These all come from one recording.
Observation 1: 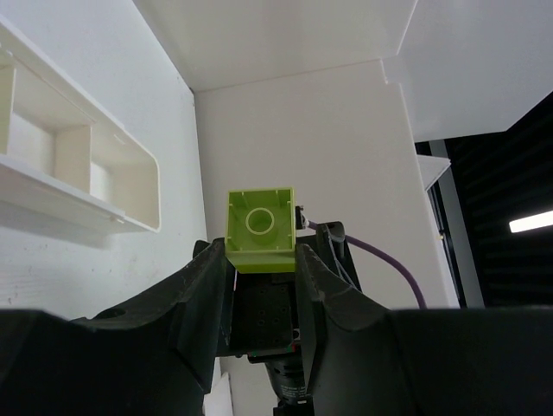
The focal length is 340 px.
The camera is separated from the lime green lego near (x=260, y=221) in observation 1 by 16.3 centimeters.
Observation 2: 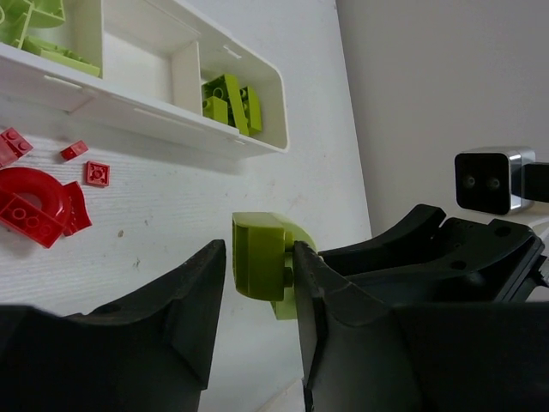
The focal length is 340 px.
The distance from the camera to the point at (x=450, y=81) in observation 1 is 102.7 centimeters.
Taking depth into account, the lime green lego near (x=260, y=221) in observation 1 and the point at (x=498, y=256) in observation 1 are 372.2 centimeters apart.
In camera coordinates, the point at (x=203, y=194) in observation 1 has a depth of 82.1 centimeters.
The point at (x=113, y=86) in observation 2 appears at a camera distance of 19.9 centimeters.
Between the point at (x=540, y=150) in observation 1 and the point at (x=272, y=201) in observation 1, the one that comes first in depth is the point at (x=272, y=201) in observation 1.
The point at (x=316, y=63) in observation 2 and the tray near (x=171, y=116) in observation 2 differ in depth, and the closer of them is the tray near (x=171, y=116) in observation 2.
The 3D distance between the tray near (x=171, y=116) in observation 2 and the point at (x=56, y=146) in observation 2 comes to 8.0 centimeters.
